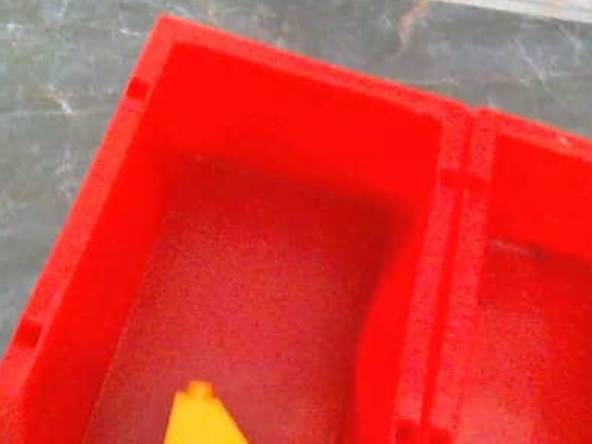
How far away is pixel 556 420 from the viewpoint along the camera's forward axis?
0.256m

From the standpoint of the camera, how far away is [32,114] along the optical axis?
0.290 meters

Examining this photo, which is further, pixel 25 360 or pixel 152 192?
pixel 152 192

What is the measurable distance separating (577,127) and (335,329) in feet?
0.601

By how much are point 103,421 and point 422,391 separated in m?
0.129

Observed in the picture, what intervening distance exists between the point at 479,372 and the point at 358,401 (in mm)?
69

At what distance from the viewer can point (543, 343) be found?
270 millimetres

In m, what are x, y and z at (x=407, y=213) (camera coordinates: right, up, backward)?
(0.045, 0.003, -0.244)

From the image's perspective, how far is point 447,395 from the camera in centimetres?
17.6

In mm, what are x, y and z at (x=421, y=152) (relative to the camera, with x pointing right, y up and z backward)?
(49, 27, -236)

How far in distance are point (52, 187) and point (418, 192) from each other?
163 millimetres

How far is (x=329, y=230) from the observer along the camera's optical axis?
0.280 meters

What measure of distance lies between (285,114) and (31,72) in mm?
142

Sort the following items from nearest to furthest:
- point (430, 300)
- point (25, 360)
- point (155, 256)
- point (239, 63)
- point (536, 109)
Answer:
point (25, 360), point (430, 300), point (239, 63), point (155, 256), point (536, 109)

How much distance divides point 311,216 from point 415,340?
10.9 centimetres

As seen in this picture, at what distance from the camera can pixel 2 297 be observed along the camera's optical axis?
251 millimetres

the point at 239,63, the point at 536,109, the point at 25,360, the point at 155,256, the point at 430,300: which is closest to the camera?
the point at 25,360

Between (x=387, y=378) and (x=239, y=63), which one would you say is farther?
(x=239, y=63)

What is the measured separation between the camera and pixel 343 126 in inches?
9.41

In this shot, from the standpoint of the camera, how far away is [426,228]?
0.203m

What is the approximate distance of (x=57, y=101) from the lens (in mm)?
295

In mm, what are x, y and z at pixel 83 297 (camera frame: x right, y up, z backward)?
(-68, -24, -192)

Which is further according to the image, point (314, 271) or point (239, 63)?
point (314, 271)
